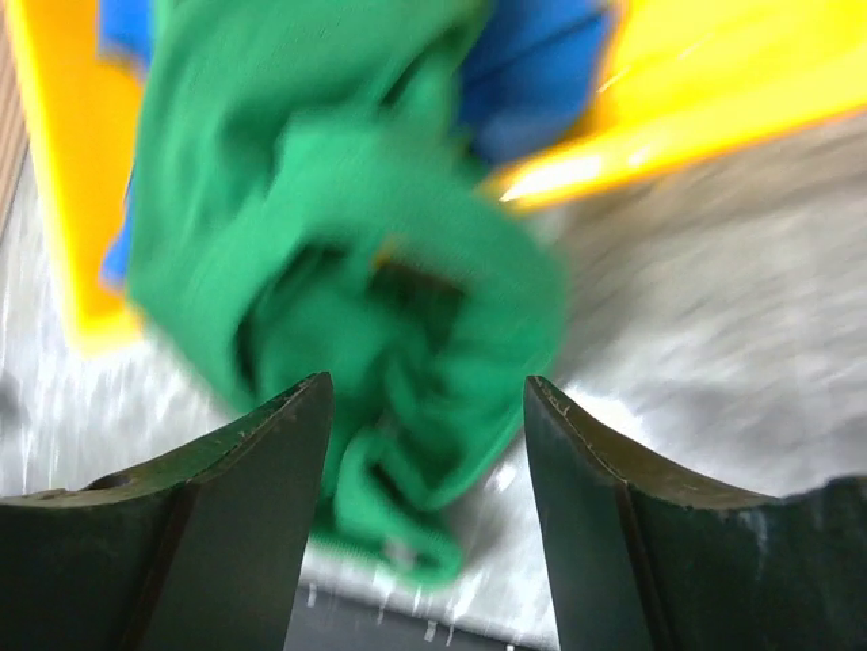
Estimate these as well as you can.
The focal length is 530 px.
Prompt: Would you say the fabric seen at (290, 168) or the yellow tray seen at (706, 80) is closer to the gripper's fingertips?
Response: fabric

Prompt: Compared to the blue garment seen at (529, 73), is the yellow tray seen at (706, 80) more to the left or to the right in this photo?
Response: right

